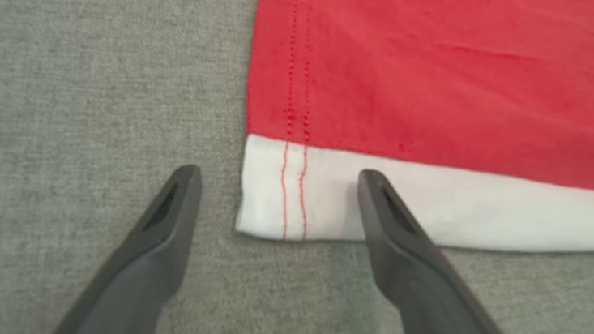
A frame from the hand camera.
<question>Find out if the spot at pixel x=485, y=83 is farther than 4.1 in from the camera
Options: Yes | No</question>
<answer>Yes</answer>
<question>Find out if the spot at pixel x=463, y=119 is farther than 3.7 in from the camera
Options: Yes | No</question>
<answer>Yes</answer>
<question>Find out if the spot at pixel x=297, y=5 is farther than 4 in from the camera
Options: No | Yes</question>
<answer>Yes</answer>
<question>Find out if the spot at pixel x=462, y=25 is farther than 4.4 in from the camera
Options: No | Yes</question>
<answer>Yes</answer>
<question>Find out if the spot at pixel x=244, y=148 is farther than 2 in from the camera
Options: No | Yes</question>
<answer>Yes</answer>
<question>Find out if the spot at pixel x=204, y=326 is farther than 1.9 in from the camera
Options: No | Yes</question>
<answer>Yes</answer>
